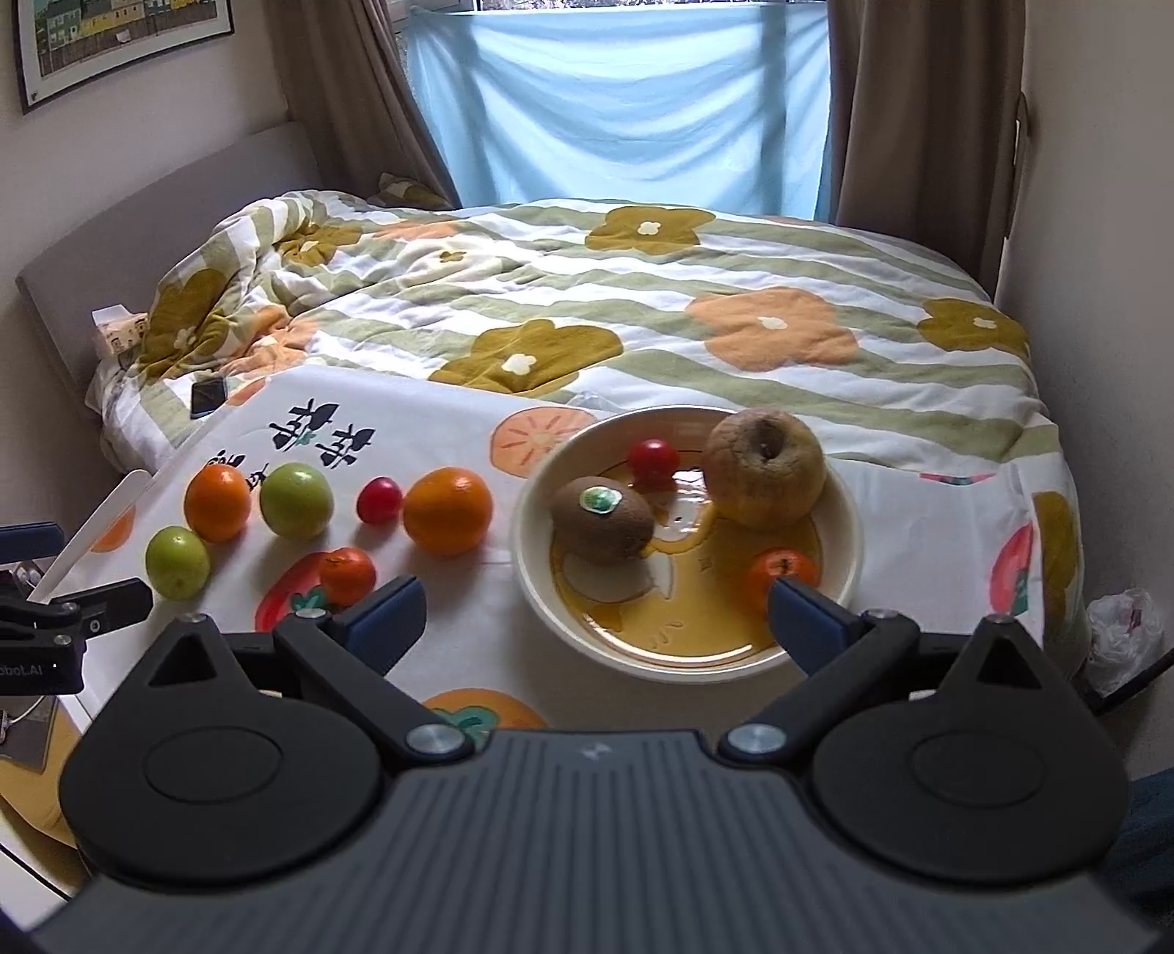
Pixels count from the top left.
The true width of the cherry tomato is 0.03 m.
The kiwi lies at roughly 0.29 m from the camera.
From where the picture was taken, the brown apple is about 0.29 m away.
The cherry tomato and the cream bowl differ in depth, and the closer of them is the cream bowl.
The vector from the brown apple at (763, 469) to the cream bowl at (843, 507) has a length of 0.06 m.
